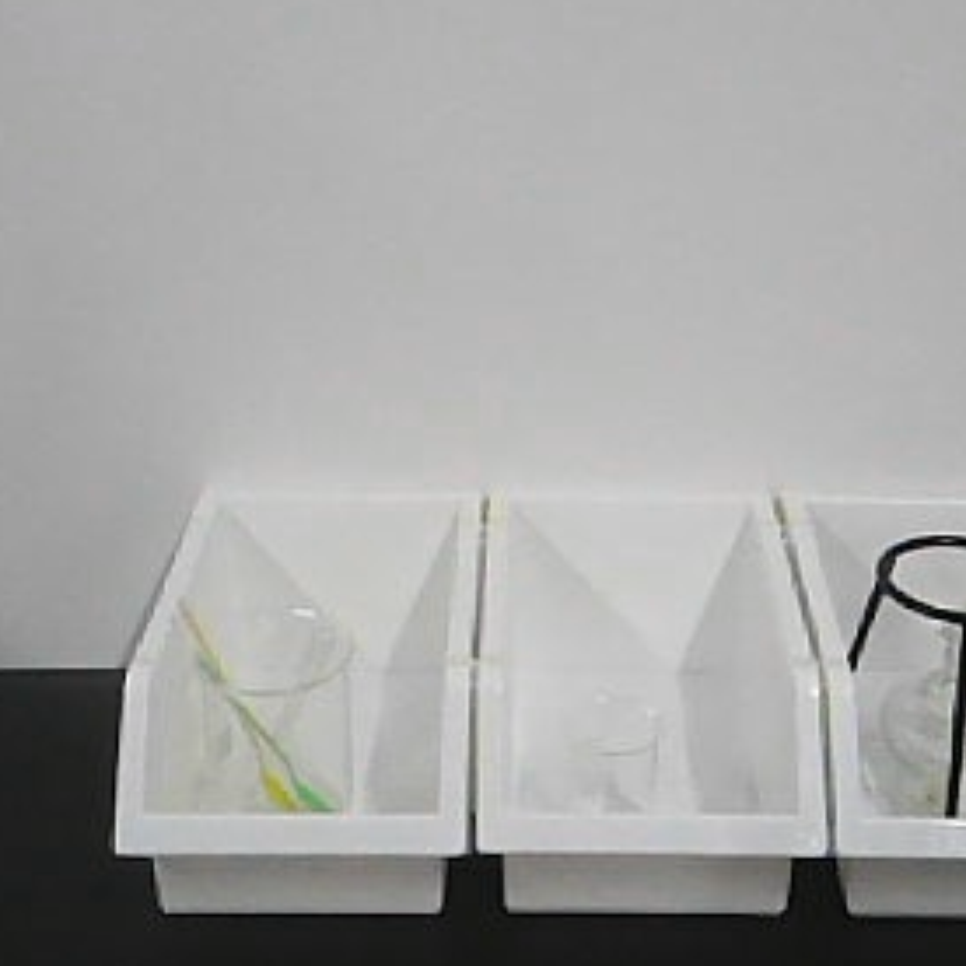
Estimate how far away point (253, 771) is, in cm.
87.5
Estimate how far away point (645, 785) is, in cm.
87.2
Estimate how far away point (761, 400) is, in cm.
91.7
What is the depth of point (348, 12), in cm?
83.3
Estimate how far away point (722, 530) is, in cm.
93.4
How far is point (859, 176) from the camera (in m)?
0.864
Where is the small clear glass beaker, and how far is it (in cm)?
(610, 733), 90.4 cm
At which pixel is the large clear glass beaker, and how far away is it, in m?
(271, 684), 0.960 m
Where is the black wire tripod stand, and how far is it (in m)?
(883, 589), 0.927 m
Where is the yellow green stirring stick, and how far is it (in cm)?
(285, 782), 86.6 cm
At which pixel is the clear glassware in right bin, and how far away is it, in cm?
(953, 729), 85.5 cm
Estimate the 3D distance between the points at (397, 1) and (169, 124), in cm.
12.9
